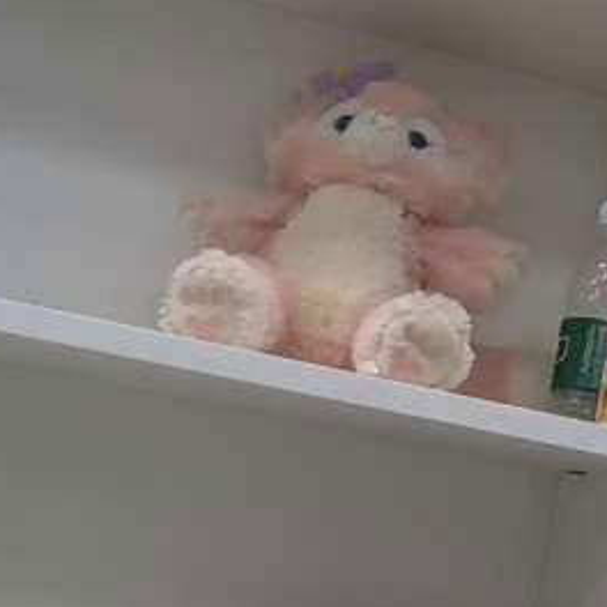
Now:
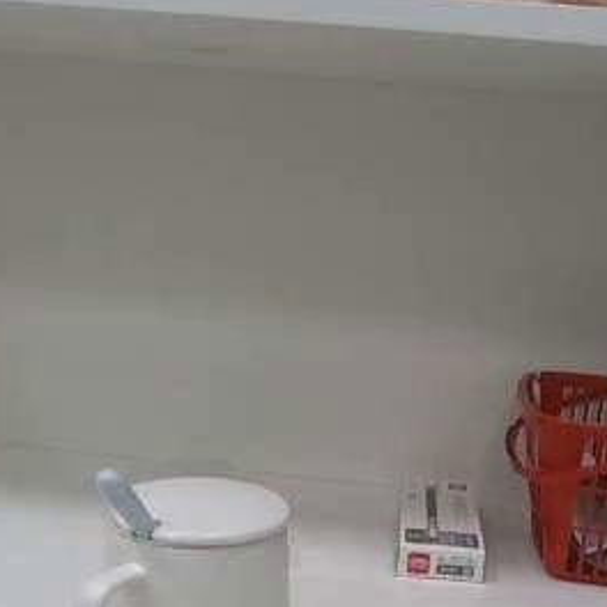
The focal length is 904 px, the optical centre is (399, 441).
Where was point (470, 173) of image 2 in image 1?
[193, 476]
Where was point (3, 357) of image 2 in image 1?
out of view
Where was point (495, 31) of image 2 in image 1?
[212, 369]
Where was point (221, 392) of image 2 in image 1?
out of view
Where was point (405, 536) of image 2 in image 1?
out of view
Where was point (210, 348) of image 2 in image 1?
out of view
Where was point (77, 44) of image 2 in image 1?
out of view
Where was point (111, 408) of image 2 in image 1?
out of view
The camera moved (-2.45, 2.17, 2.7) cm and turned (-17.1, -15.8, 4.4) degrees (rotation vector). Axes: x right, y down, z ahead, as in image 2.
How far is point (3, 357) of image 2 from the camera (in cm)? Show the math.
In image 1: out of view, so can't triangulate
Depth by eye ≈ 78.2 cm
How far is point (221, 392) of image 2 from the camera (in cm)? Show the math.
In image 1: out of view, so can't triangulate
Depth by eye ≈ 77.2 cm
